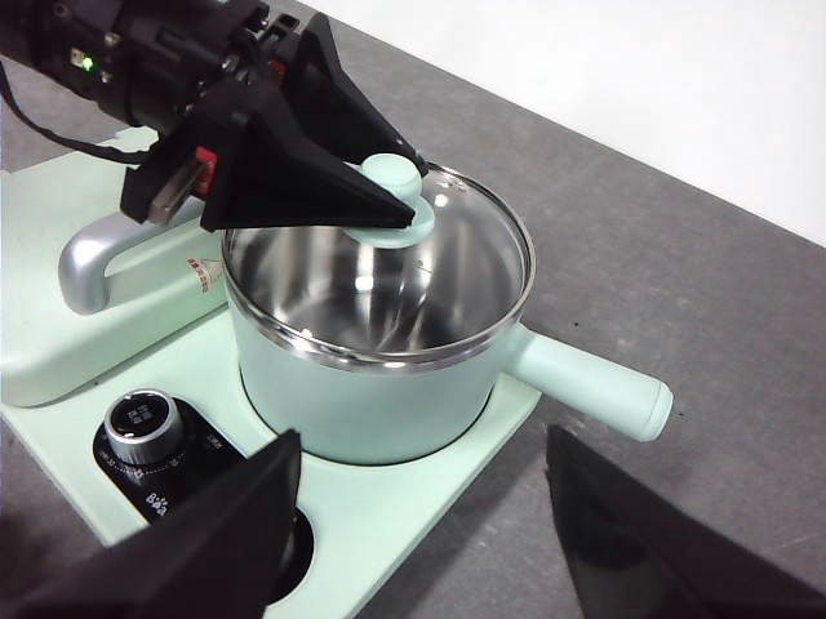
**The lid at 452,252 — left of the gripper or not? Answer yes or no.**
no

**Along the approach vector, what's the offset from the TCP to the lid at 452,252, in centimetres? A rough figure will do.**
21 centimetres

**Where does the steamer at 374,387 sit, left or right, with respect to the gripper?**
left

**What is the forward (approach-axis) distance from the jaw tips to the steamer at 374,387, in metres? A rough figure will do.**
0.12 metres

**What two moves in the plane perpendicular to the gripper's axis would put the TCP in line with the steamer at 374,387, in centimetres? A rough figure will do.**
2 centimetres to the left and 5 centimetres down

